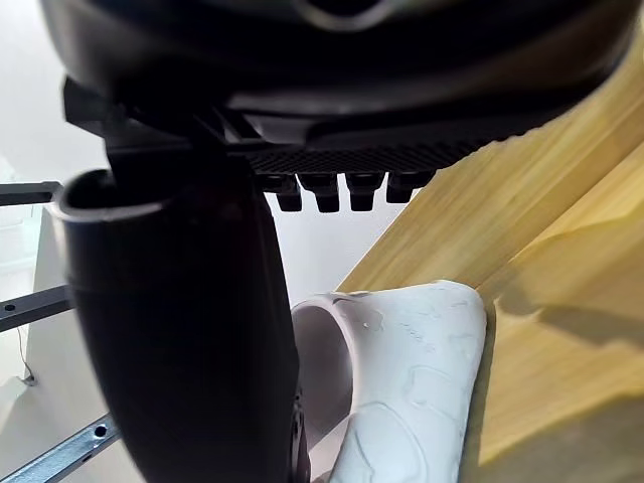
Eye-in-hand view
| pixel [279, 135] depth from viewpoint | 5.4cm. |
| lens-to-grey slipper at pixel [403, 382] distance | 9.9cm. |
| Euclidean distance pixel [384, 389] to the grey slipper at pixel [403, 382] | 0.7cm. |
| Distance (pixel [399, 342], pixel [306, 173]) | 6.7cm. |
